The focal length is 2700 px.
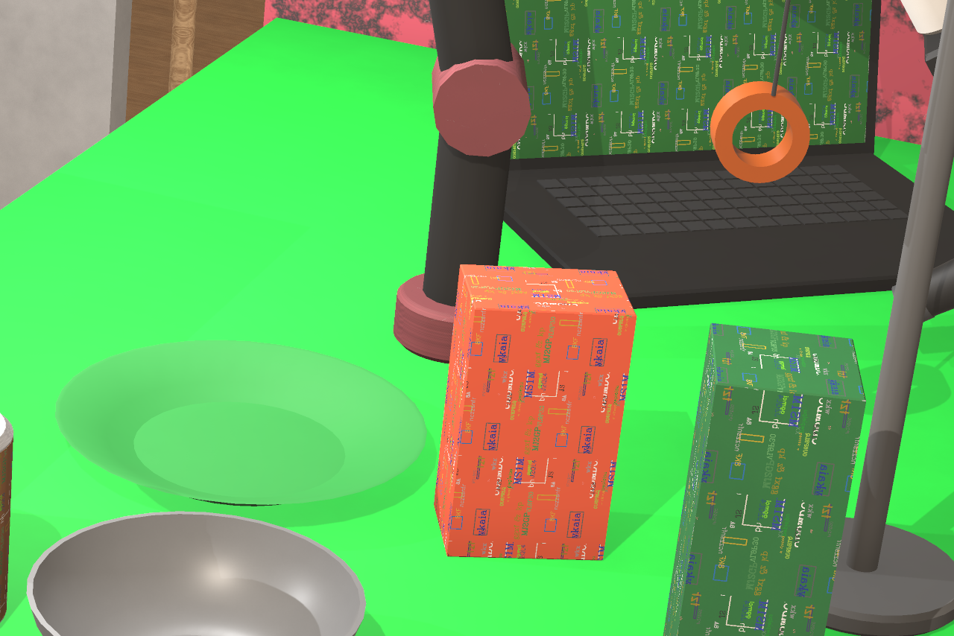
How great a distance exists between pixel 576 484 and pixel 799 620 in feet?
0.617

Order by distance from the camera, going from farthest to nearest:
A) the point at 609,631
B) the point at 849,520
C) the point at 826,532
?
the point at 849,520 → the point at 609,631 → the point at 826,532

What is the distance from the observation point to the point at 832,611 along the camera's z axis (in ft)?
4.837

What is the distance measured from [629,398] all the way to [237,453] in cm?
27.6

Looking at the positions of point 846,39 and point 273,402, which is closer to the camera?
point 273,402

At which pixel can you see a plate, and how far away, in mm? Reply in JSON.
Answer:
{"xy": [241, 422], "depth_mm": 1630}

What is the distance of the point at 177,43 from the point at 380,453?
1.750 m

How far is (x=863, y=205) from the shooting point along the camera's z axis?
81.25 inches

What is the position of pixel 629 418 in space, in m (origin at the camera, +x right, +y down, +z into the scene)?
(0.096, 0.063, 1.702)

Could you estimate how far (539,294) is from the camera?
147.6 cm

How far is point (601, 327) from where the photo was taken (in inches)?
57.66

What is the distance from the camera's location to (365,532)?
5.011 feet

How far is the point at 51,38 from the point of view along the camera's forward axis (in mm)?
2724

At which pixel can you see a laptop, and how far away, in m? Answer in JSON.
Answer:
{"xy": [659, 167], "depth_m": 2.095}

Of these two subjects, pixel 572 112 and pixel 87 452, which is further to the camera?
pixel 572 112

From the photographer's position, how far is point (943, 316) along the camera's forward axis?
1.910 meters

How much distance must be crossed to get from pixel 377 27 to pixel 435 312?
0.673m

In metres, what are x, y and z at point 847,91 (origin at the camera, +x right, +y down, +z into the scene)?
(0.296, -0.181, 2.159)

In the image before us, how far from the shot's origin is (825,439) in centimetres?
131.9
